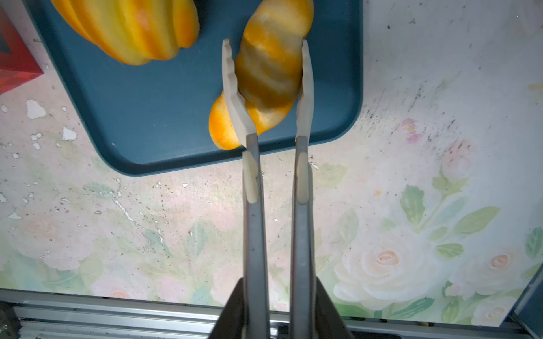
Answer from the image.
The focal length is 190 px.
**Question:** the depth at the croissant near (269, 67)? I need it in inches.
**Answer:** 5.2

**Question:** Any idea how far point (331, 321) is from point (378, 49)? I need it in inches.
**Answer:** 8.1

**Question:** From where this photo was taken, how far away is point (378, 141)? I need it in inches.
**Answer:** 8.0

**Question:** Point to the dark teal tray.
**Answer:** (147, 117)

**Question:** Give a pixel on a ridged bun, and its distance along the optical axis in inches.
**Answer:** (129, 29), 4.8 inches

